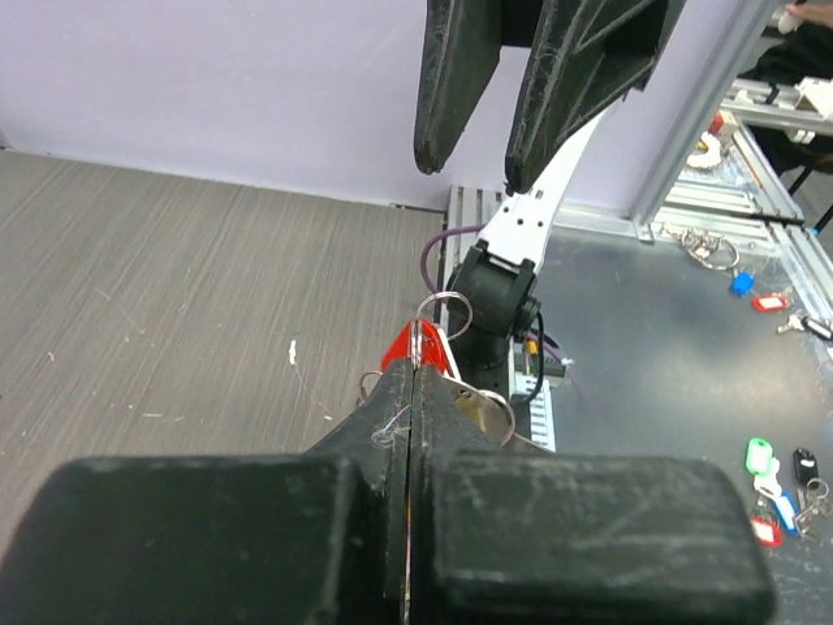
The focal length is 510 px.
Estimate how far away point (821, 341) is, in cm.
65.5
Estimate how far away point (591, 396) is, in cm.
56.3
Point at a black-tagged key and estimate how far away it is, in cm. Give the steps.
Pixel: (805, 465)
Endpoints: (806, 449), (806, 486)
Apparent size = 486 - 449 = 37 px
Real size ≈ 3.9 cm
Depth = focal length * real size / apparent size = 510 * 3.9 / 37 = 53.8 cm
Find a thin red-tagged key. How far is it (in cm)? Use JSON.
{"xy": [771, 302], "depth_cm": 68.5}
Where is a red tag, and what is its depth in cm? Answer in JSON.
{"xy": [768, 533], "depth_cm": 3.1}
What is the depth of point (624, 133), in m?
0.69
